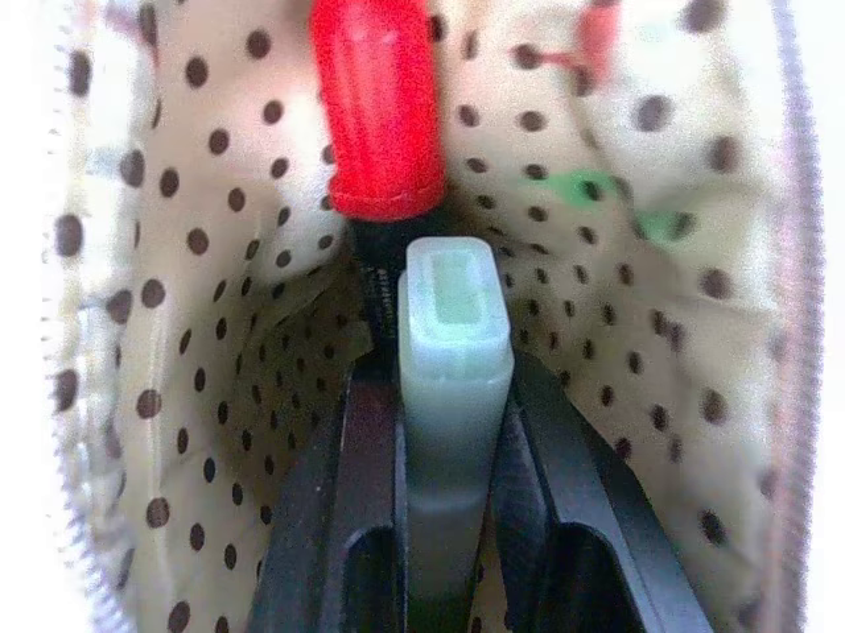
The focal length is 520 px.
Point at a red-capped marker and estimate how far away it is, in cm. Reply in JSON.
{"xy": [376, 112], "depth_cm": 7.4}
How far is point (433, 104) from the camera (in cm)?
7.9
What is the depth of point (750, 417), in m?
0.061
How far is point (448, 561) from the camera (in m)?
0.088
